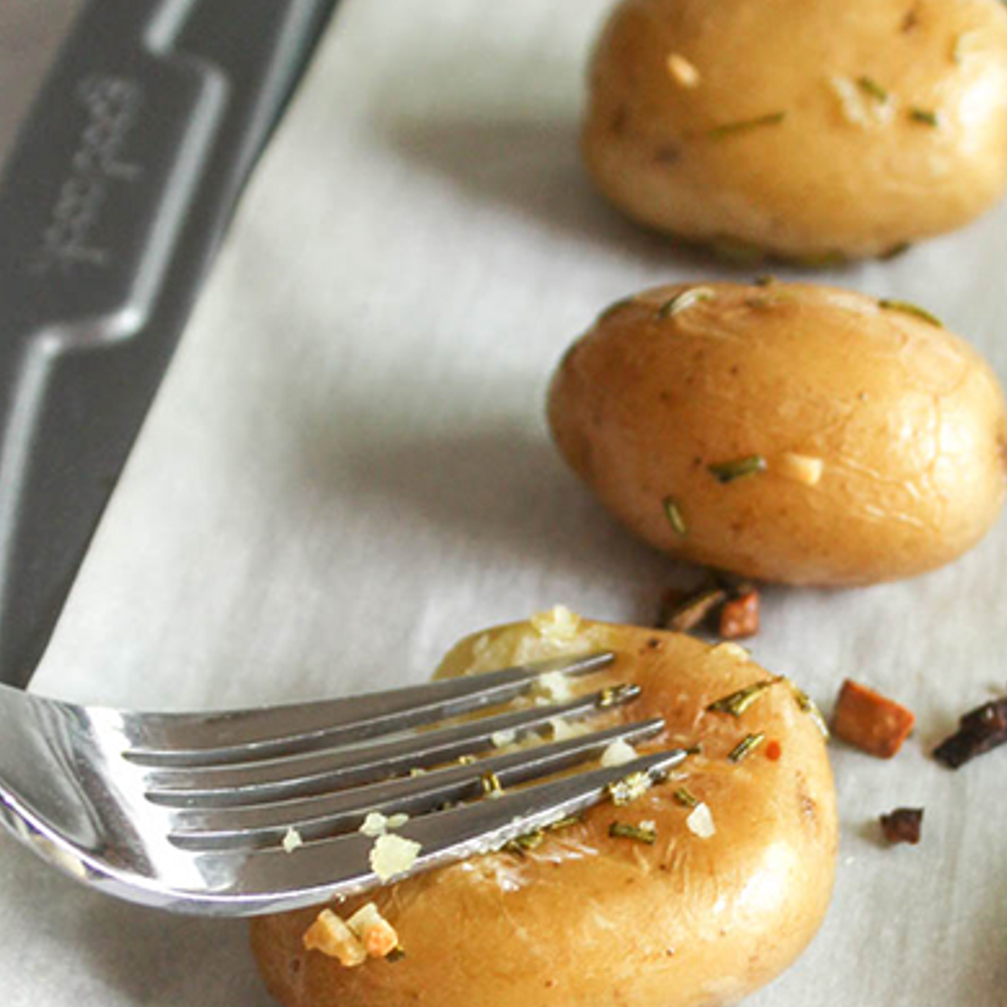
How big is the fork tine near [401, 791] along its longest side, in inches? Just the number.
=> 1.8
Depth reading at the potato near [597, 884], in inches? Just the number.
=> 11.9
Give me the depth of the fork tine near [401, 791]. Report lengths in inches. Just the number.
=> 12.3
